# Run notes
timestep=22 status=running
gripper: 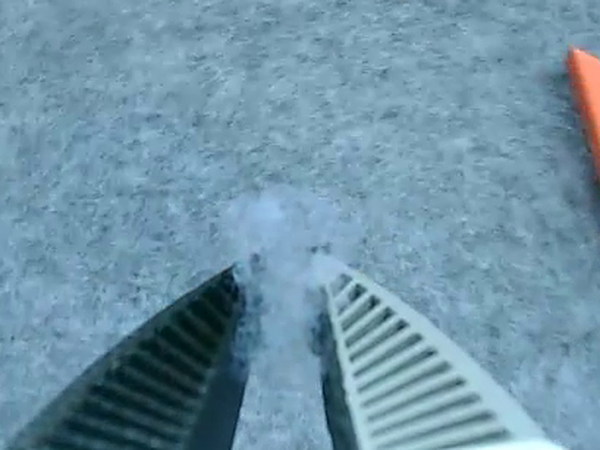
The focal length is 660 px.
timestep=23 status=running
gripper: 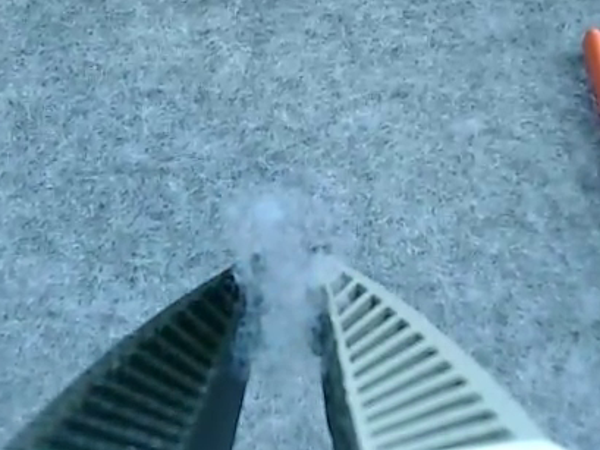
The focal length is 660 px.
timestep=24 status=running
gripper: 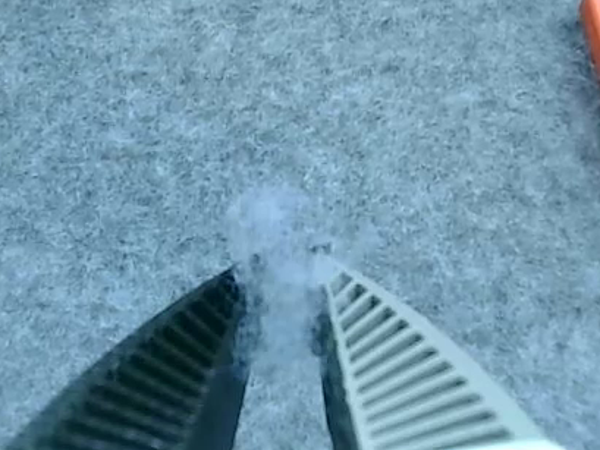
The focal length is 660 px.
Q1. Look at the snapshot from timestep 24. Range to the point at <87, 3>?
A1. Around 18 cm

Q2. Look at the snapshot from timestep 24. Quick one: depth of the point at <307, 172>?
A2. Around 16 cm

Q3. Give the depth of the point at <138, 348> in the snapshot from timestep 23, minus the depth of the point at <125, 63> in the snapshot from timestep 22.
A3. -9 cm

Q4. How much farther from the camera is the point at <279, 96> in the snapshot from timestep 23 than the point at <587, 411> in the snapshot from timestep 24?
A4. 3 cm

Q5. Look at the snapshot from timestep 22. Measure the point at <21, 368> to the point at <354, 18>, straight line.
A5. Around 13 cm

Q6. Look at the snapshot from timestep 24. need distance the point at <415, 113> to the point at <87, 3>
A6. Around 10 cm

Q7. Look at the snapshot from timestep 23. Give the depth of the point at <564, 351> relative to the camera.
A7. Around 16 cm

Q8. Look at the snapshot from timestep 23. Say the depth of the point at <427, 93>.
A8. Around 17 cm

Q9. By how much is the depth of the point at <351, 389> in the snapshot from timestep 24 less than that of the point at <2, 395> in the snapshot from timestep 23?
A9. 8 cm

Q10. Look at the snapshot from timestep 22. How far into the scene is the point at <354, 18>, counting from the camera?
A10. Around 18 cm

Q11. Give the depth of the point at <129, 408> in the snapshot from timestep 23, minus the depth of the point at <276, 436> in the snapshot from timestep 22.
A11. -8 cm

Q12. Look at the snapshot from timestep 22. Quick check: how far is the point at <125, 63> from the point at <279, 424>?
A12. Around 11 cm

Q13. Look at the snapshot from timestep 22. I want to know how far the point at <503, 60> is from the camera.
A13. Around 17 cm

